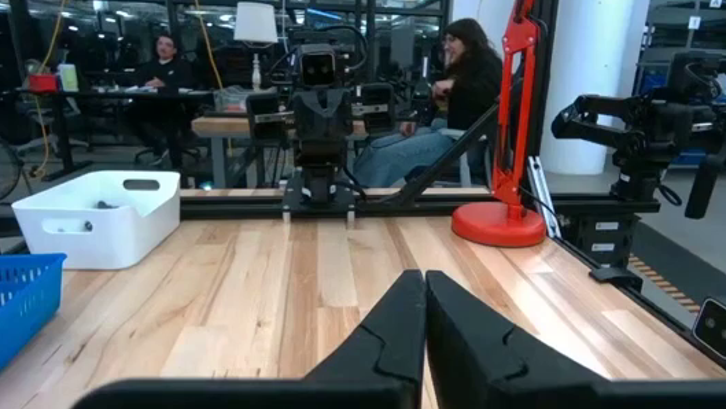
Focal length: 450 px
Q1. how far past the spot at pixel x=227, y=155 is the spot at pixel x=7, y=129, depth-wise
Answer in a sentence.
A1. The depth of the spot at pixel x=7, y=129 exceeds that of the spot at pixel x=227, y=155 by 2.329 m.

Q2. I want to know how far the spot at pixel x=81, y=235 is from the camera. Answer in a sentence.
A2. The depth at the spot at pixel x=81, y=235 is 0.544 m.

Q3. Is the spot at pixel x=401, y=15 farther from the camera than the spot at pixel x=531, y=36, or is it the other way around? Answer in a sentence.
A3. Comparing the spot at pixel x=401, y=15 with the spot at pixel x=531, y=36, the object at greater depth is the spot at pixel x=401, y=15.

Q4. Quick one: depth of the spot at pixel x=290, y=251? Answer in a sentence.
A4. The depth at the spot at pixel x=290, y=251 is 0.621 m.

Q5. How much distance separates the camera from the spot at pixel x=408, y=332? Answer in a sentence.
A5. The estimated depth of the spot at pixel x=408, y=332 from the camera is 0.072 m.

Q6. How far are the spot at pixel x=227, y=155 and the spot at pixel x=401, y=15 from each other? Answer in a sentence.
A6. The distance from the spot at pixel x=227, y=155 to the spot at pixel x=401, y=15 is 3.105 m.

